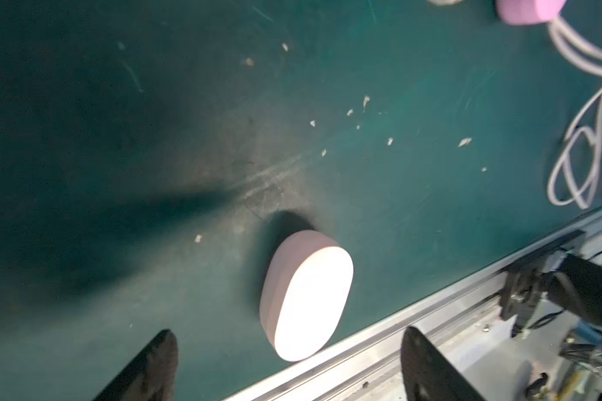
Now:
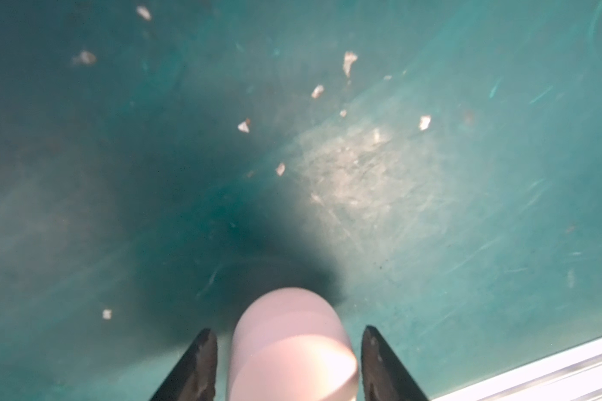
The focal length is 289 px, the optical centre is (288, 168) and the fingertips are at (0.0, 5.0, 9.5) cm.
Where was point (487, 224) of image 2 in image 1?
[405, 206]
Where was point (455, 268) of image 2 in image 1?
[388, 232]
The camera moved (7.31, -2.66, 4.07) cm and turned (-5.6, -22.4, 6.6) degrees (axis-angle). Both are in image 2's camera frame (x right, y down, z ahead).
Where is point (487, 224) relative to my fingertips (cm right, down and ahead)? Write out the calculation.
Match in image 1: (405, 206)
Lens distortion: small
Without the rotation = (405, 206) rotated by (5.6, 22.4, -6.6) degrees = (573, 159)
Parallax in x = 573 - 487 = 86 px
Pixels from centre = 573 - 288 = 285 px
Depth = (focal length * move right - pixels from centre * move ahead) / parallax = (289 * 7.31 - 285 * 4.07) / 86 = (2112.59 - 1159.95) / 86 = 952.64 / 86 = 11.1 cm
Right of the camera = (x - centre x) * depth / focal length = (487 - 288) * 11.1 / 289 = 7.6 cm
Down from the camera = (y - centre y) * depth / focal length = (224 - 168) * 11.1 / 289 = 2.2 cm
From the fingertips = (right, down, depth) - fingertips = (7.6, 2.2, 11.1) - (0.0, 5.0, 9.5) = (7.6, -2.8, 1.6) cm
Between the fingers? no
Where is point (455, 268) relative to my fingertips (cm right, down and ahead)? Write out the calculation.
Match in image 1: (388, 232)
Lens distortion: small
Without the rotation = (388, 232) rotated by (5.6, 22.4, -6.6) degrees = (547, 193)
Parallax in x = 547 - 455 = 92 px
Pixels from centre = 547 - 288 = 259 px
Depth = (focal length * move right - pixels from centre * move ahead) / parallax = (289 * 7.31 - 259 * 4.07) / 92 = (2112.59 - 1054.13) / 92 = 1058.46 / 92 = 11.5 cm
Right of the camera ~ 6.7 cm
Down from the camera ~ 3.7 cm
From the fingertips = (right, down, depth) - fingertips = (6.7, 3.7, 11.5) - (0.0, 5.0, 9.5) = (6.7, -1.3, 2.0) cm
Between the fingers? no
